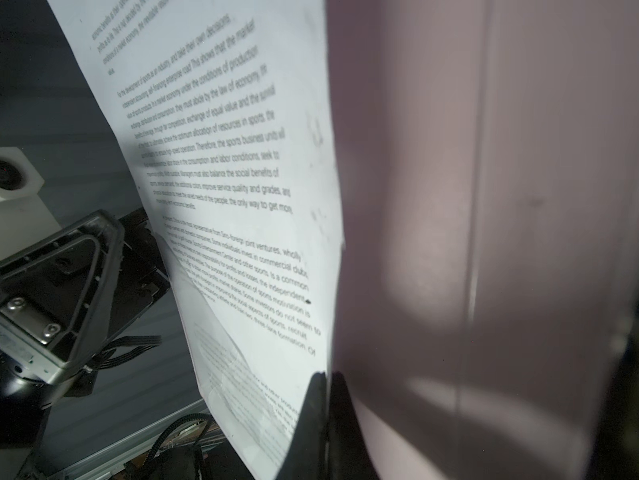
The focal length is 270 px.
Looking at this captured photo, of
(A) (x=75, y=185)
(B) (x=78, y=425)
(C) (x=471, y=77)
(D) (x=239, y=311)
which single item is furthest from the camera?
(B) (x=78, y=425)

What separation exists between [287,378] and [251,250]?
6.3 centimetres

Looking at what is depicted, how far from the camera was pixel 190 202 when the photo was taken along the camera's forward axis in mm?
141

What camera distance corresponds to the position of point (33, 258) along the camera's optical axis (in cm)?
15.1

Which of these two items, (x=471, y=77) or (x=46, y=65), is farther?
(x=46, y=65)

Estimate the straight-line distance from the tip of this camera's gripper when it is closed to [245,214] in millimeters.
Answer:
67

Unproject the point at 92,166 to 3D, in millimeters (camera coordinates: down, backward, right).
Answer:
(-106, -424, -347)

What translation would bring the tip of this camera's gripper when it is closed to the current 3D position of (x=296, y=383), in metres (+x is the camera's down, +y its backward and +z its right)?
(0.015, -0.033, -0.013)

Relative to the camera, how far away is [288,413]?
14.7 centimetres

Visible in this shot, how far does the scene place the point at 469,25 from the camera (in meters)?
0.04

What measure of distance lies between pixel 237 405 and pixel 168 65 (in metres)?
0.21

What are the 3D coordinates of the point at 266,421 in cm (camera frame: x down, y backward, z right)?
(10.7, -17.4, -3.3)

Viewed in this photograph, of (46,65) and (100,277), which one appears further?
(46,65)

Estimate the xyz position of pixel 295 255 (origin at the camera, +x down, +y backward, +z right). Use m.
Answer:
(0.005, -0.096, -0.008)

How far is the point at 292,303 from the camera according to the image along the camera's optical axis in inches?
4.24

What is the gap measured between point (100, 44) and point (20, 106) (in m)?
0.36

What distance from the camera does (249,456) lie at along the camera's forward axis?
218 mm

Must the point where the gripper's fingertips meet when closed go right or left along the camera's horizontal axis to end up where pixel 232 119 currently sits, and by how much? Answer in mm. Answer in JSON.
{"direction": "left", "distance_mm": 32}

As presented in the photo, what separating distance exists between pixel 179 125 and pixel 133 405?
72.4 centimetres

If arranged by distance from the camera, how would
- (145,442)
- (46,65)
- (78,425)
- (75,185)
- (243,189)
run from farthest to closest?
(145,442)
(78,425)
(75,185)
(46,65)
(243,189)

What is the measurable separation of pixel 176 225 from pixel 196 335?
0.10m

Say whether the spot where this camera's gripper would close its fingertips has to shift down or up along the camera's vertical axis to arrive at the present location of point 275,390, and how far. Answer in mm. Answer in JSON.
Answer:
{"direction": "down", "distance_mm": 28}

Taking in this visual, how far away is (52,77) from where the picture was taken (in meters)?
0.37

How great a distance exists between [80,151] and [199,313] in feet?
1.25

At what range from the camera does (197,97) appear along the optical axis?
4.02 inches

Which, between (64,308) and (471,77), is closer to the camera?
(471,77)

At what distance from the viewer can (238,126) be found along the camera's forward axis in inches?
3.56
